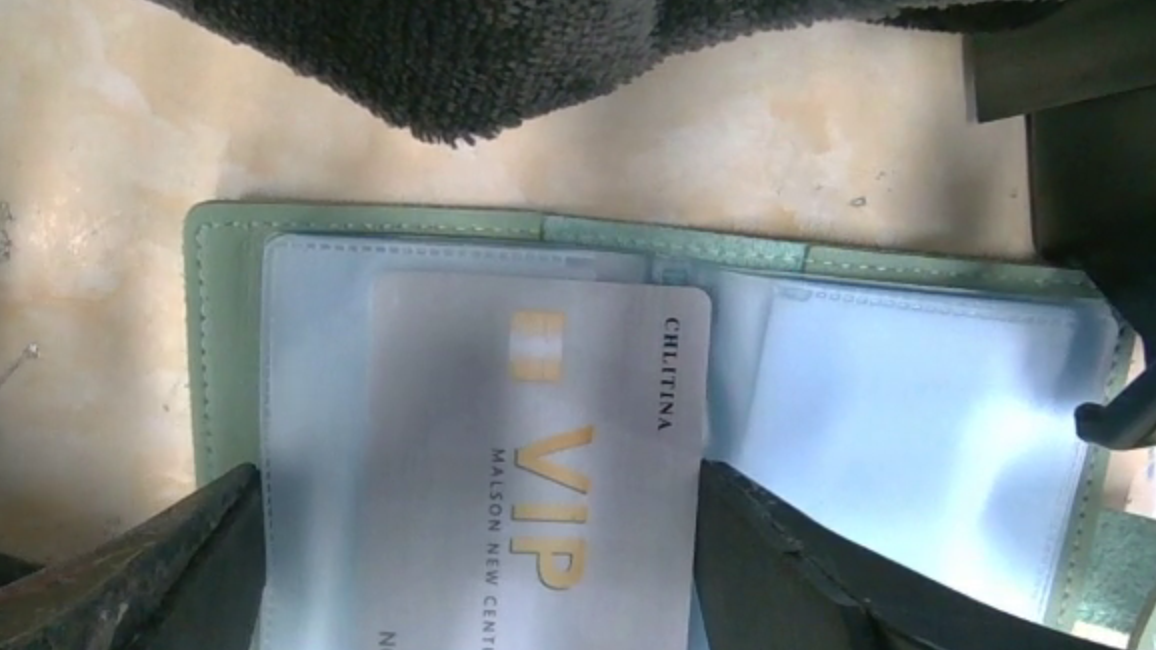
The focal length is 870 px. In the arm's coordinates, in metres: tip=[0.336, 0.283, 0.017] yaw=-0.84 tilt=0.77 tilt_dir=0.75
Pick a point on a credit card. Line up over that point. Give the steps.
Credit card: pixel (539, 513)
Where the gripper would land: (481, 476)
Gap right in the picture ~ 0.009 m
Gap up in the picture ~ -0.004 m
Picture right, in the arm's axes = (cos(yaw), sin(yaw)) = (cos(-0.84), sin(-0.84)) = (0.667, -0.745)
Picture up, in the arm's axes = (-sin(yaw), cos(yaw)) = (0.745, 0.667)
Move = gap right * picture right + gap up * picture up = 0.009 * (0.667, -0.745) + (-0.004) * (0.745, 0.667) = (0.003, -0.009) m
New position = tip + move = (0.336, 0.283) + (0.003, -0.009) = (0.339, 0.274) m
Distance to move = sqrt(0.003**2 + (-0.009)**2) = 0.009 m
Lined up before the move (within 0.02 m)? 0.009 < 0.02, so yes
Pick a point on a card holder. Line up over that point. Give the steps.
Card holder: pixel (223, 303)
Where the gripper would land: (481, 476)
Gap right in the picture ~ -0.045 m
Gap up in the picture ~ 0.029 m
Picture right, in the arm's axes = (cos(yaw), sin(yaw)) = (cos(-0.84), sin(-0.84)) = (0.667, -0.745)
Picture up, in the arm's axes = (-sin(yaw), cos(yaw)) = (0.745, 0.667)
Move = gap right * picture right + gap up * picture up = -0.045 * (0.667, -0.745) + 0.029 * (0.745, 0.667) = (-0.008, 0.053) m
New position = tip + move = (0.336, 0.283) + (-0.008, 0.053) = (0.328, 0.336) m
Distance to move = sqrt((-0.008)**2 + 0.053**2) = 0.054 m
Lined up before the move (within 0.02 m)? 0.054 >= 0.02, so no
